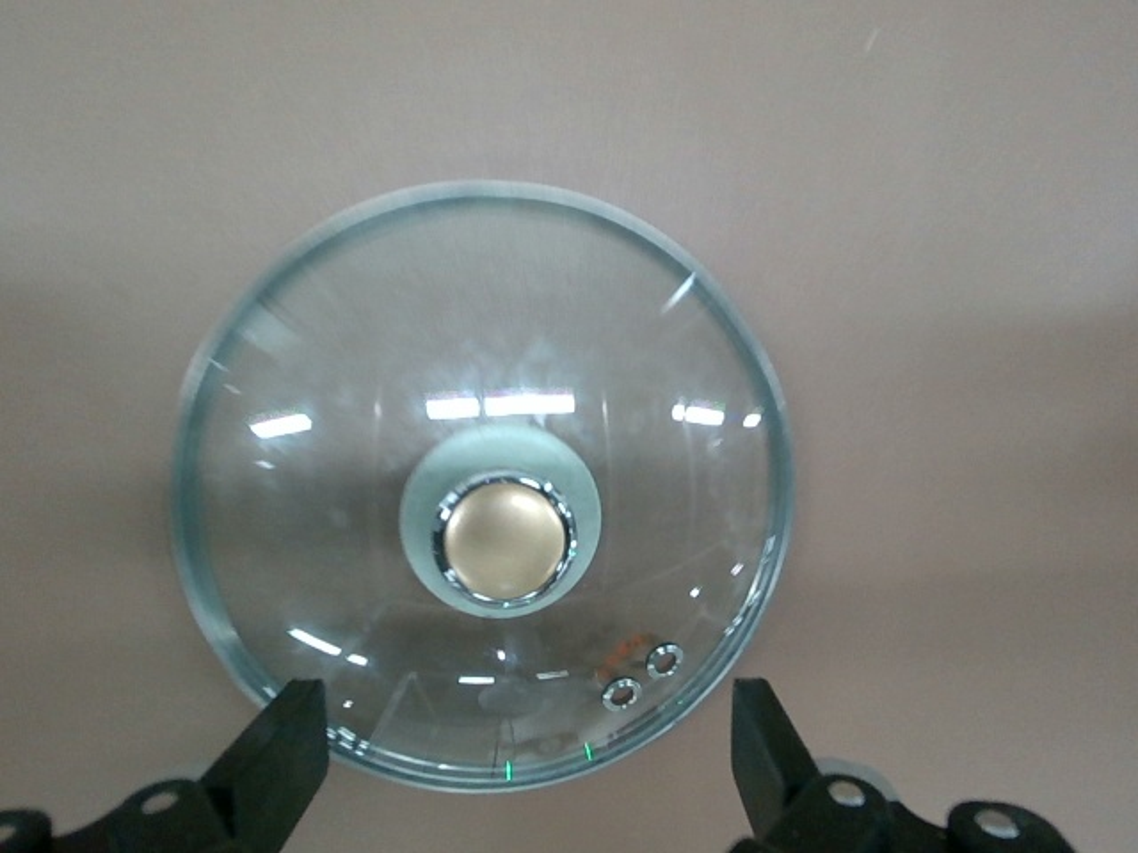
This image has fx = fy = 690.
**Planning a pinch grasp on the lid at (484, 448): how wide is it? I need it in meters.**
0.241 m

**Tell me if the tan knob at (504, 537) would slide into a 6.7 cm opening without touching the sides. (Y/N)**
Y

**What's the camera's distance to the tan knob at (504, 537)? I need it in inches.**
8.7 in

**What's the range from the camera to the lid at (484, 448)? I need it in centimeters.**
23.6 cm

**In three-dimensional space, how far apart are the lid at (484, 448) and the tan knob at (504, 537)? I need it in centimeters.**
3.3 cm

